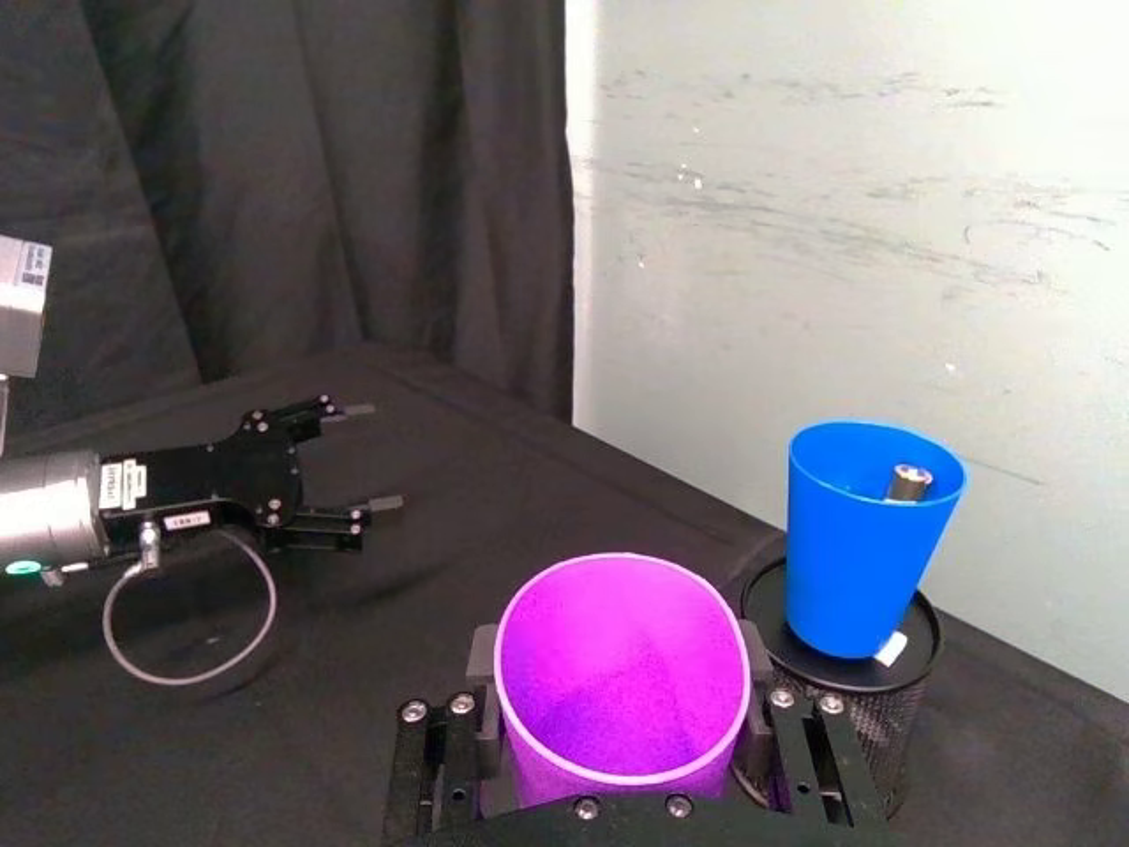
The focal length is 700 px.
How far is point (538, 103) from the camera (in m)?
0.87
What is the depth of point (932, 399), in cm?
70.7
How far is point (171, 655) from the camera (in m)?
0.42
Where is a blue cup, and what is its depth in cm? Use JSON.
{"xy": [859, 546], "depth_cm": 24.8}
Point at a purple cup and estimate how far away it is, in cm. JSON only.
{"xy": [621, 657], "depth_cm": 17.1}
